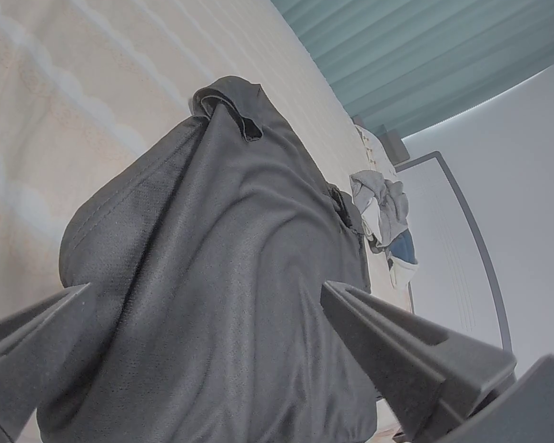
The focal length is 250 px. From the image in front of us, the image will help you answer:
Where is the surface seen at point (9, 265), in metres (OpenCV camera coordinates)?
(-0.109, 0.026, 0.066)

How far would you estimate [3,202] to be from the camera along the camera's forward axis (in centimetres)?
6.6

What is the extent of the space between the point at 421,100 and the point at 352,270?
176.5cm

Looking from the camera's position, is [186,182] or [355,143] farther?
[355,143]

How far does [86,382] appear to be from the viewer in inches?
3.34

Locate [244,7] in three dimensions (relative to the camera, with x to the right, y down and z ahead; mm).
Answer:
(-47, -510, 455)

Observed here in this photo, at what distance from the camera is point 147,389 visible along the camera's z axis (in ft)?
0.351

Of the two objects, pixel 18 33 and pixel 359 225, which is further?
pixel 359 225

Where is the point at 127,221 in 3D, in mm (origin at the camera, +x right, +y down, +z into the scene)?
(-79, 3, 117)

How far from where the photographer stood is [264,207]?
24.9 centimetres

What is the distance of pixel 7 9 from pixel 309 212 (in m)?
0.379

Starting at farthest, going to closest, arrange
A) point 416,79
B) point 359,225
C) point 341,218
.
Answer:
point 416,79 → point 359,225 → point 341,218

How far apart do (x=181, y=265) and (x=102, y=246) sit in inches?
2.05

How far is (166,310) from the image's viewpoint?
5.06 inches

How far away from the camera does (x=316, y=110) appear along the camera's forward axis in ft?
2.138

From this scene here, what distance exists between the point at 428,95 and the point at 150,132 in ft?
6.735

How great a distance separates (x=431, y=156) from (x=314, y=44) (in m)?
1.077

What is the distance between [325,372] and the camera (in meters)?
0.287

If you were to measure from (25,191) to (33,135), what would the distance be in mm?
31

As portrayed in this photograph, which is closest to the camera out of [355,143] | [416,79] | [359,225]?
[359,225]

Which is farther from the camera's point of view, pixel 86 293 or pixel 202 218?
pixel 202 218

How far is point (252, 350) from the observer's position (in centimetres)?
18.6

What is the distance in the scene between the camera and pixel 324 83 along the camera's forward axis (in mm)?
1079
